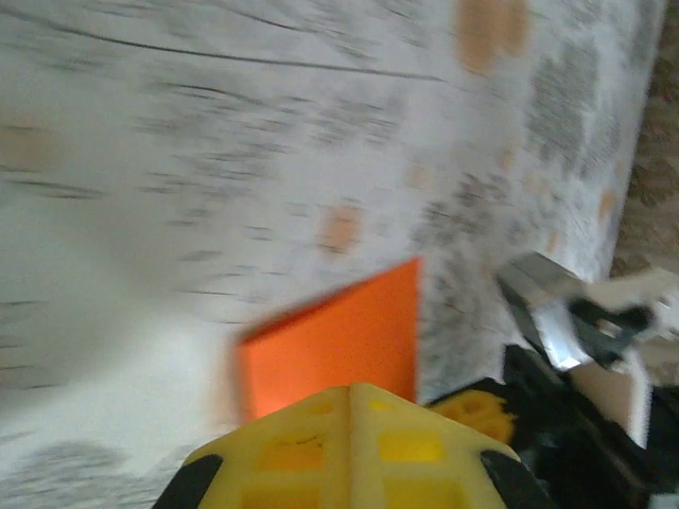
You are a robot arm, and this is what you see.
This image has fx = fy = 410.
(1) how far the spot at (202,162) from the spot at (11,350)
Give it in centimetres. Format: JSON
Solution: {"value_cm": 5.5}
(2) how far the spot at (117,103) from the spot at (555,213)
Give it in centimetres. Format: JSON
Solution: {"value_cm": 32.8}
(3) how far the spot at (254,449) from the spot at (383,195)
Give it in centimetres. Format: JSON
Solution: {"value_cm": 10.9}
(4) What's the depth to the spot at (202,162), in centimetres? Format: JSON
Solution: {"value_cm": 10.0}
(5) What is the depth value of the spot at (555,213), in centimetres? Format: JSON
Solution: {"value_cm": 33.0}
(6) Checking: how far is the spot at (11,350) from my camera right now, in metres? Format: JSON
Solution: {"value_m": 0.079}
